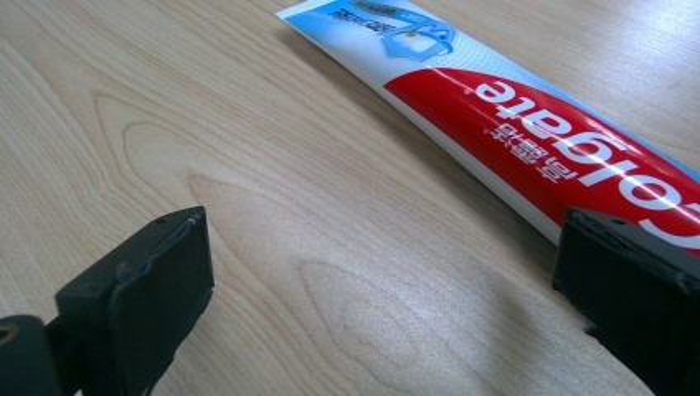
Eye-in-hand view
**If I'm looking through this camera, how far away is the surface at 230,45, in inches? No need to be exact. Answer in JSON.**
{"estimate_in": 7}

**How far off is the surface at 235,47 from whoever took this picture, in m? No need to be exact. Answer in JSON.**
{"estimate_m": 0.18}

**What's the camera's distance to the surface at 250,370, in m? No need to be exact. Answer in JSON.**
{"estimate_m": 0.10}

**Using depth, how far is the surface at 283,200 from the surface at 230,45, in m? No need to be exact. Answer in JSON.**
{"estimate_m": 0.10}

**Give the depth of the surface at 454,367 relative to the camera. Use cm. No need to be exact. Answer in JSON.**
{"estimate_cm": 10}

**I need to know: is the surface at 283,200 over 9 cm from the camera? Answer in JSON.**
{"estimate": true}

